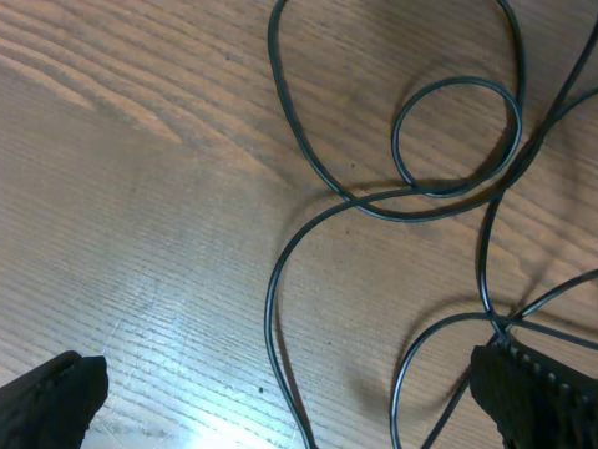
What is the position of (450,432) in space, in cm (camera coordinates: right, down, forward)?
(10.2, 14.1, 27.5)

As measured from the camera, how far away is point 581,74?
0.915 ft

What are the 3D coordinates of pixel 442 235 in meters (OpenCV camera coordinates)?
(0.096, 0.007, 0.274)

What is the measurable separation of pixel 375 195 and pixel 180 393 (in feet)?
0.603

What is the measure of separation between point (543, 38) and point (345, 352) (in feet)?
0.824

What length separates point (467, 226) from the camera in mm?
275

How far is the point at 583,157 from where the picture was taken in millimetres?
279

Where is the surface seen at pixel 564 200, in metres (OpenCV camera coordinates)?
(0.181, -0.017, 0.279)

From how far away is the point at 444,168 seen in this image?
0.273m

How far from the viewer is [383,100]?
0.270 meters

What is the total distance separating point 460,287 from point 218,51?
22.4 centimetres

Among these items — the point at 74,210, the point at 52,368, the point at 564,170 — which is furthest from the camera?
the point at 564,170

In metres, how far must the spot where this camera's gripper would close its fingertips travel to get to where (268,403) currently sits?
0.193

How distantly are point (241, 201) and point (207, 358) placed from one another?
106 millimetres

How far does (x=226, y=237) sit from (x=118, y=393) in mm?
124

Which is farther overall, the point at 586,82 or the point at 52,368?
the point at 586,82

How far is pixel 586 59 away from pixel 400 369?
24.6cm

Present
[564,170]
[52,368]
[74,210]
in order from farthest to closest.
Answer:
[564,170], [74,210], [52,368]

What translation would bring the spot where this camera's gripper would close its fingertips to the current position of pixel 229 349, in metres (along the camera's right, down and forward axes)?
(-0.042, 0.049, 0.170)

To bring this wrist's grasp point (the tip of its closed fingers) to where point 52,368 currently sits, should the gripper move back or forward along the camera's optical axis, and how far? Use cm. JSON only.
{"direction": "back", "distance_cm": 1.7}

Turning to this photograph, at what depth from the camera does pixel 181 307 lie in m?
0.263

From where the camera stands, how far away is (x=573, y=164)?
279 millimetres

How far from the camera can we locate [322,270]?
0.882 feet

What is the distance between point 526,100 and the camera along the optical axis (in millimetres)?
277

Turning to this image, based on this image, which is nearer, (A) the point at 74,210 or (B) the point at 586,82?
(A) the point at 74,210

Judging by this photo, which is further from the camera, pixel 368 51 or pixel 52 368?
pixel 368 51

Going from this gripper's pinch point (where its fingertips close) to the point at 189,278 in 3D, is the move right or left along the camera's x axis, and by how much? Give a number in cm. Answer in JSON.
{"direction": "left", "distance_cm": 6.8}
